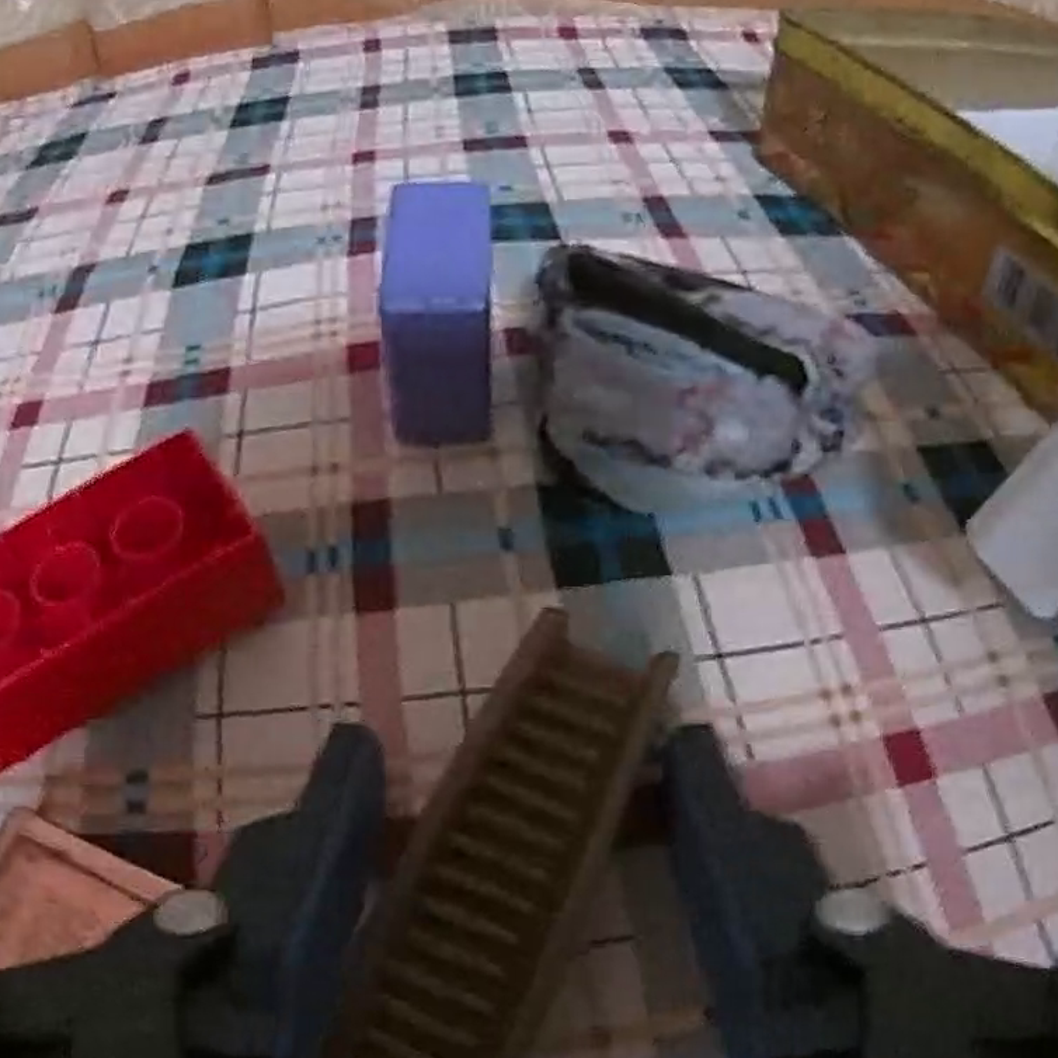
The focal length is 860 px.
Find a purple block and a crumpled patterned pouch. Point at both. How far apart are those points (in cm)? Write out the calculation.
Purple block: at (437, 307), depth ~ 14.0 cm
Crumpled patterned pouch: at (693, 399), depth ~ 14.1 cm
Gap across the image ~ 4.6 cm
Depth gap = 14.1 - 14.0 = 0.1 cm
Straight-line distance = sqrt(gap across the image**2 + depth gap**2) = sqrt(4.6**2 + 0.1**2) = 4.6 cm
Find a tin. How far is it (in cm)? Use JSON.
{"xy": [953, 223], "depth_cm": 18.6}
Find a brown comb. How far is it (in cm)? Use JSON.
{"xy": [490, 925], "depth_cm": 9.6}
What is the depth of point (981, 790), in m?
0.123
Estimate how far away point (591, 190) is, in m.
0.238
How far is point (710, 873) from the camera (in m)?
0.088
